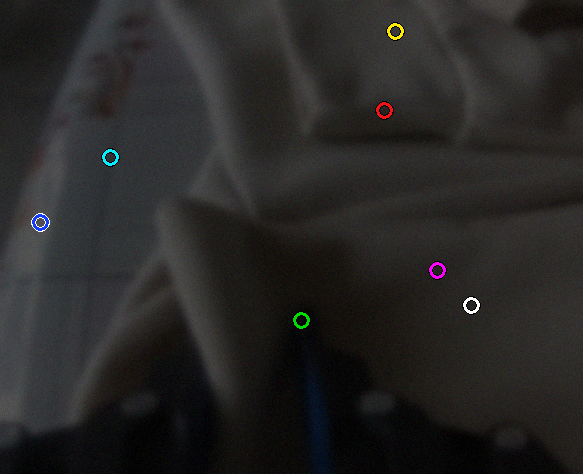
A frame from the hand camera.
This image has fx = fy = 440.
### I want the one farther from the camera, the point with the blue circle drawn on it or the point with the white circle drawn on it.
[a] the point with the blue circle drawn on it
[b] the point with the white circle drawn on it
a

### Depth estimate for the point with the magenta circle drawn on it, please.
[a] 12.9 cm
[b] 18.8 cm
a

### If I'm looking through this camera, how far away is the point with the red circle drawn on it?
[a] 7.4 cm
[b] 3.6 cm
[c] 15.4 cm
c

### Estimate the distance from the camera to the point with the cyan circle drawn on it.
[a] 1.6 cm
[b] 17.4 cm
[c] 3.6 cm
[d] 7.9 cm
b

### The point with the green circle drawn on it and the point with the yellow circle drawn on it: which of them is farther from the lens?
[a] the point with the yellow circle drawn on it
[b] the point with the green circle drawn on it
a

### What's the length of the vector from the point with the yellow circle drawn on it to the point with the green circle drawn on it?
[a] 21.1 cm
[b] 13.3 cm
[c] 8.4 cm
b

